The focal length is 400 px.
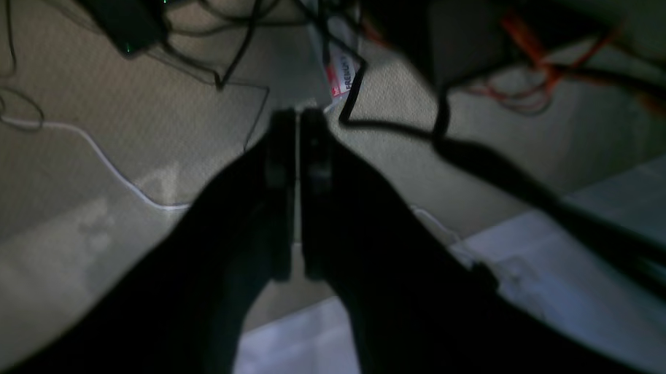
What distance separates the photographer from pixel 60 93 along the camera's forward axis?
0.59 metres

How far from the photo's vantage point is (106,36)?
0.56m

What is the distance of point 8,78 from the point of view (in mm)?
557

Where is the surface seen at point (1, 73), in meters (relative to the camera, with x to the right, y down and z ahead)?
(-0.501, -0.172, 0.550)

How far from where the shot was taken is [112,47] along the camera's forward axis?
0.57 metres

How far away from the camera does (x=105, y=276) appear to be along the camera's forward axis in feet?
2.83

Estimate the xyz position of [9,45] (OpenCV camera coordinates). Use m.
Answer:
(-0.473, -0.206, 0.529)

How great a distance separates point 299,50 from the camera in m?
0.67

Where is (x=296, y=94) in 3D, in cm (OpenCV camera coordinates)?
(-6.8, -17.1, 71.9)

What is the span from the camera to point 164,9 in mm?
571

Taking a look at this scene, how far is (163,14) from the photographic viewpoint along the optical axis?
57.4 centimetres

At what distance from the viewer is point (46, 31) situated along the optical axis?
532mm
